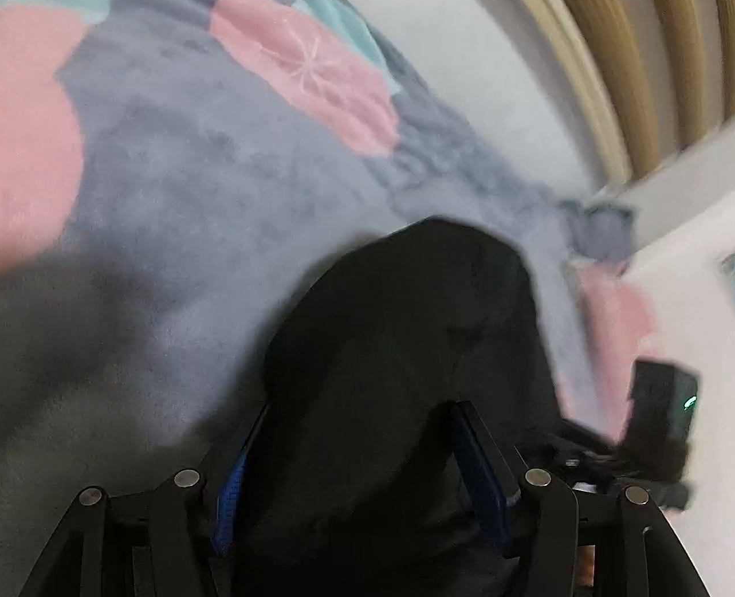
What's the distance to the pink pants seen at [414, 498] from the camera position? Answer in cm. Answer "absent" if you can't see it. absent
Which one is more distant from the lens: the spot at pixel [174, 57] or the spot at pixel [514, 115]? the spot at pixel [514, 115]
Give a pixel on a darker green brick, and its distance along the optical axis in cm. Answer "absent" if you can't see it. absent
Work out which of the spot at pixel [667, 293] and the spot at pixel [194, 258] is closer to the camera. the spot at pixel [194, 258]
